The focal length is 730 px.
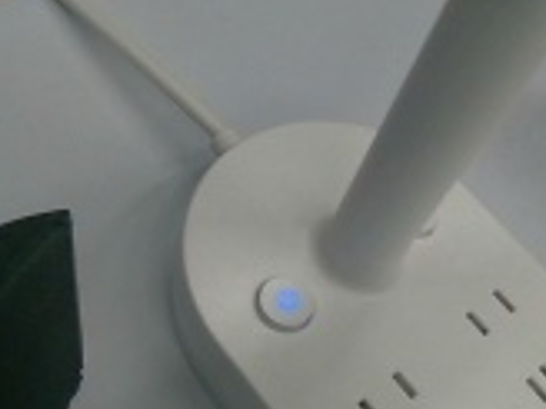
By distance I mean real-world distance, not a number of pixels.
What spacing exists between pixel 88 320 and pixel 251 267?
5.3 centimetres

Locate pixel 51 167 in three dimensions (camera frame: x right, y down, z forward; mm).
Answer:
(-73, -12, 239)

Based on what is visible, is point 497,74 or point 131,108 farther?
point 131,108

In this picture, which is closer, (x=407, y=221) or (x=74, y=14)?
(x=407, y=221)

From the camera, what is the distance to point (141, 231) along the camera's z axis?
0.766 ft

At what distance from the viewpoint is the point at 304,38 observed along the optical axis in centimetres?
29.9

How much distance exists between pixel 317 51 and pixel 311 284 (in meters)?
0.129

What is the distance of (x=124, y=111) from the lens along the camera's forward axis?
0.846 feet

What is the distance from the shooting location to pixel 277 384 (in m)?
0.183

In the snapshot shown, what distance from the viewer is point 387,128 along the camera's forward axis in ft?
0.529

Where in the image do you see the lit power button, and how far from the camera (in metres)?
(284, 300), 0.193 metres

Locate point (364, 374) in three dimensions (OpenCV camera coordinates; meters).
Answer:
(0.024, 0.044, 0.188)

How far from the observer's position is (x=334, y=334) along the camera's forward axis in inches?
7.60

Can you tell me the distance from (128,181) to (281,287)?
2.97 inches

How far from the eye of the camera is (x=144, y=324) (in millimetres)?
217

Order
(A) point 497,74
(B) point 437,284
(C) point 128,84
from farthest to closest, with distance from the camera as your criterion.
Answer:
1. (C) point 128,84
2. (B) point 437,284
3. (A) point 497,74

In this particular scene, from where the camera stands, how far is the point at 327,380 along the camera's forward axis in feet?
0.610
